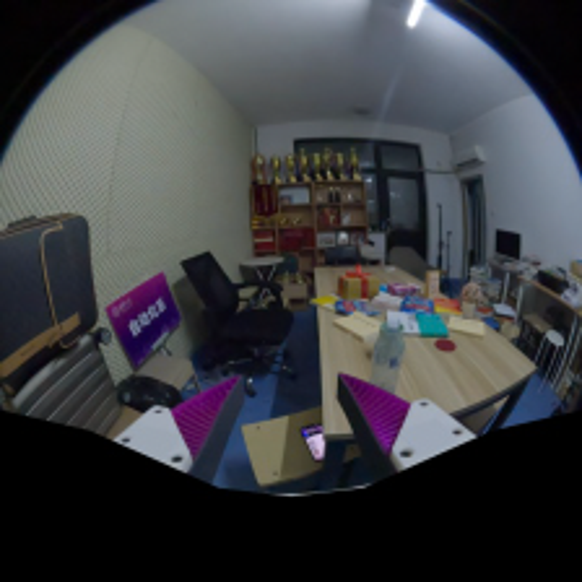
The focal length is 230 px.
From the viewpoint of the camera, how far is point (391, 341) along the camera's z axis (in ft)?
1.482

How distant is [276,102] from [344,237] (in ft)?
7.938

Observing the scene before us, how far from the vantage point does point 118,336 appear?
3.209 ft

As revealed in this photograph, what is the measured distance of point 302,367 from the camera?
1.841 m

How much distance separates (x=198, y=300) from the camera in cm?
205.8

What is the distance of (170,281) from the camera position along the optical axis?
5.255 feet

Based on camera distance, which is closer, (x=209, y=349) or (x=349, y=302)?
(x=349, y=302)

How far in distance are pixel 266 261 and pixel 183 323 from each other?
161.7cm

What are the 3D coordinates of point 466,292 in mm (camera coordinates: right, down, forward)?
(839, 12, 853)

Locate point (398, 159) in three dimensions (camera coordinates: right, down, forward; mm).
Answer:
(1887, -2305, 3208)

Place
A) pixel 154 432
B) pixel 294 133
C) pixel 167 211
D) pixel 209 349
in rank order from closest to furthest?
pixel 154 432 < pixel 167 211 < pixel 209 349 < pixel 294 133

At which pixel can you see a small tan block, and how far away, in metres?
[281,453], 0.620 metres

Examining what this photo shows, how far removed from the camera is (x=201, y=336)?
2.070 m

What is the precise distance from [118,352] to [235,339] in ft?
2.736

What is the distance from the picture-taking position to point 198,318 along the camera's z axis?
2042 millimetres

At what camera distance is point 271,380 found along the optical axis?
1689 millimetres

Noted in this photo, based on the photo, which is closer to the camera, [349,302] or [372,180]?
[349,302]

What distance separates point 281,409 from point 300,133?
156.88 inches
